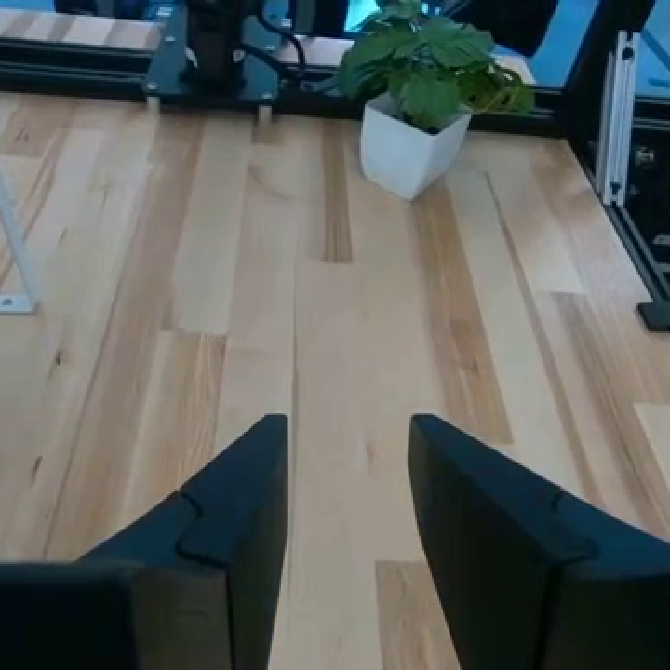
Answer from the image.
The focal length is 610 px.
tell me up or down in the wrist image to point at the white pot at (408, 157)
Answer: Up
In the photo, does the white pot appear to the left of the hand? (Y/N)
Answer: N
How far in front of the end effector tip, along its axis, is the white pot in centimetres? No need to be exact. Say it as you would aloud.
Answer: Forty-one centimetres
